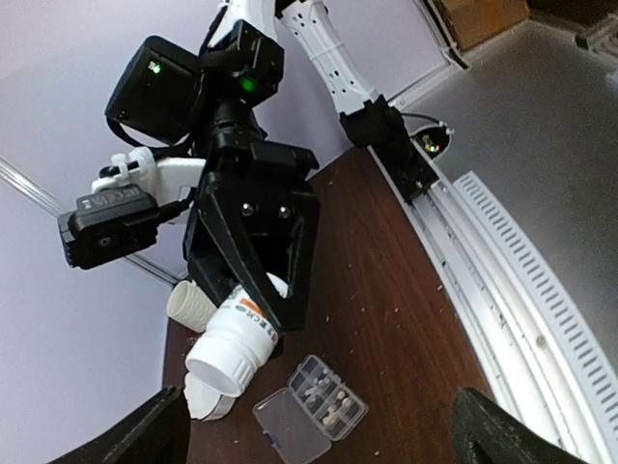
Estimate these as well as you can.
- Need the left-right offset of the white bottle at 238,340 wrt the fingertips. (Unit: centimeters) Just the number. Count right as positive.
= -3.5
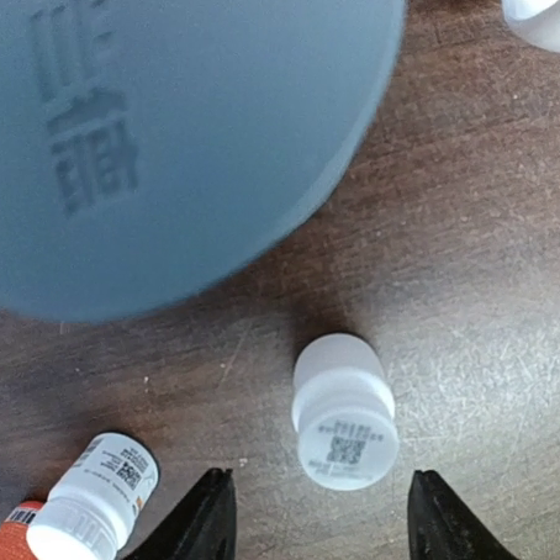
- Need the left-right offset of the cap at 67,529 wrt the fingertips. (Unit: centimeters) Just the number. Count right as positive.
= -7.8
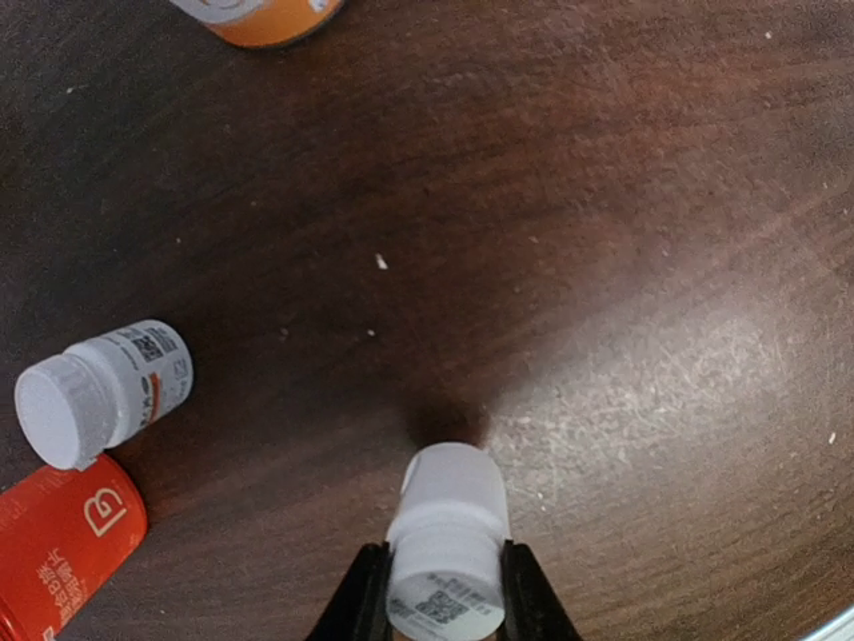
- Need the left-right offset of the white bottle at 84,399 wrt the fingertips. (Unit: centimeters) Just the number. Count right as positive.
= -9.2
